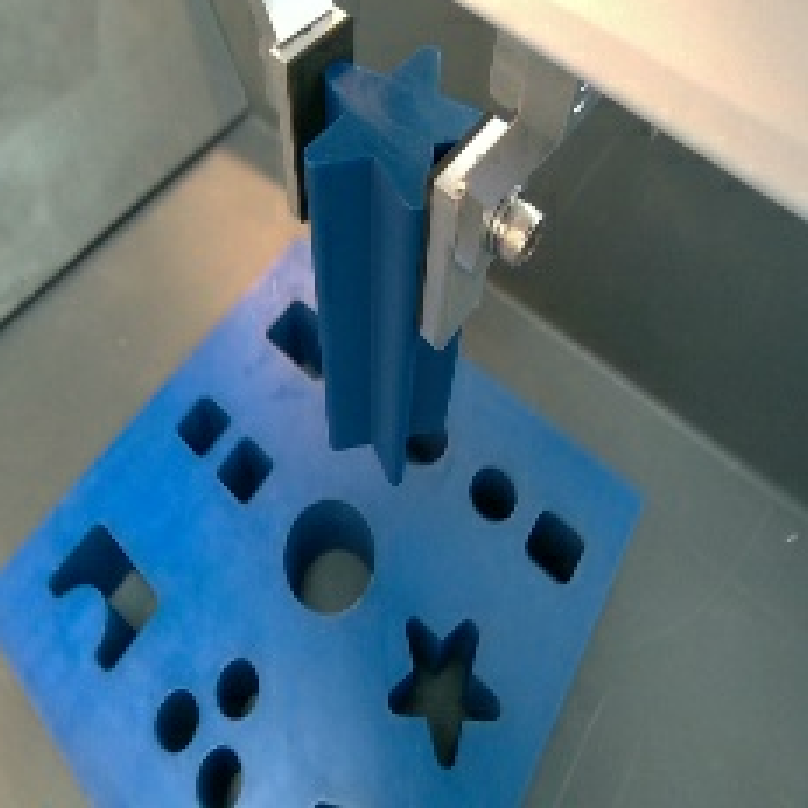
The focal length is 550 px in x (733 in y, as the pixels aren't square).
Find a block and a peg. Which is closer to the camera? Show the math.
Block: at (215, 578), depth ≈ 25.5 cm
Peg: at (379, 264), depth ≈ 12.8 cm
Depths: 12.8 < 25.5
Answer: peg
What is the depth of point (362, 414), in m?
0.173
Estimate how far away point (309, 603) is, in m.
0.293
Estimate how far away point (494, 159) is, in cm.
10.1
